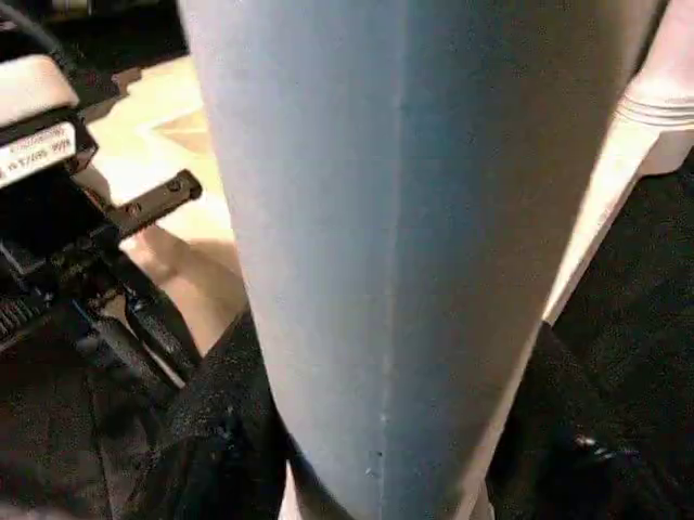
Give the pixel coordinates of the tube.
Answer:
(380, 270)

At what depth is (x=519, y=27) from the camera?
33mm

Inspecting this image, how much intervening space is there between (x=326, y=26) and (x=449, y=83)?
11 mm

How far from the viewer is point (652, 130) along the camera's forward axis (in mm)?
338

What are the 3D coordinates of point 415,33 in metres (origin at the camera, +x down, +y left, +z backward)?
(-0.018, -0.005, -0.033)

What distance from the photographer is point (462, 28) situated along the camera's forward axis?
0.033m

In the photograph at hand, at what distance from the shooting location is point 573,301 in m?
0.255

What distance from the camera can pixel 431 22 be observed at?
33 millimetres

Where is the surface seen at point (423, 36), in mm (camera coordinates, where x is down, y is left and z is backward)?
(-18, -6, -33)

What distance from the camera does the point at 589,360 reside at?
8.77 inches

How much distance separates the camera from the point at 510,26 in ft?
0.107

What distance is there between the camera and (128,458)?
0.199m
